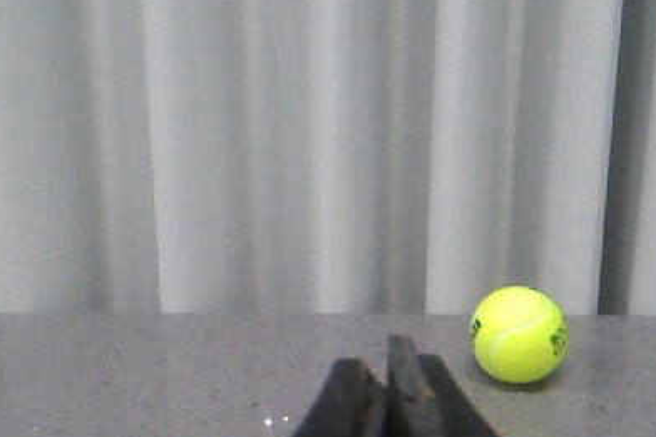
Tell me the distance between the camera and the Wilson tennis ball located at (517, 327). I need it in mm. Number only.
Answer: 553
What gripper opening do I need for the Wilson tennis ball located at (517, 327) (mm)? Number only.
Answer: 66
